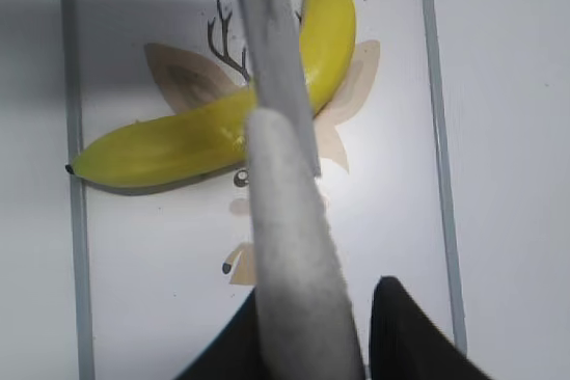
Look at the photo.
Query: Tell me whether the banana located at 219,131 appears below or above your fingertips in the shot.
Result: Above.
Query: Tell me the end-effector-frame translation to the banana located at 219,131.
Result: Left by 2.2 in, up by 0.1 in and forward by 6.5 in.
